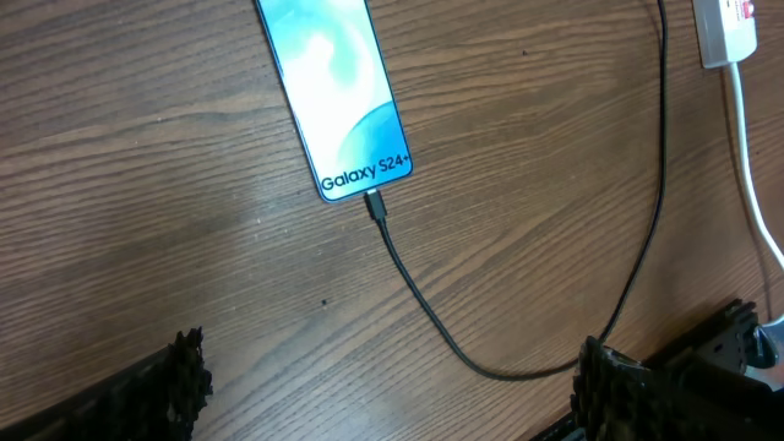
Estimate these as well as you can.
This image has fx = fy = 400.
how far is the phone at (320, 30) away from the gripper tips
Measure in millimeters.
Approximately 247 millimeters.
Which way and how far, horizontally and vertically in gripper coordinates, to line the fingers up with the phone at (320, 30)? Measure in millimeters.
50 millimeters to the left and 71 millimeters up.
